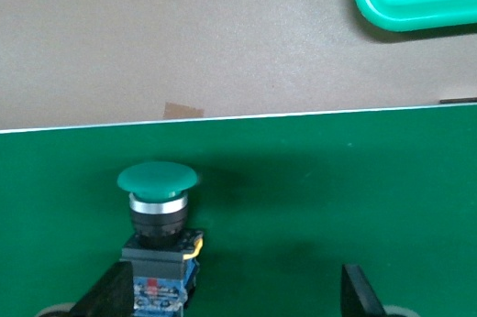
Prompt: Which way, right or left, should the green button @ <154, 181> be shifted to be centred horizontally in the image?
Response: Right.

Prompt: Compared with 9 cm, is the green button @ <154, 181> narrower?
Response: Yes.

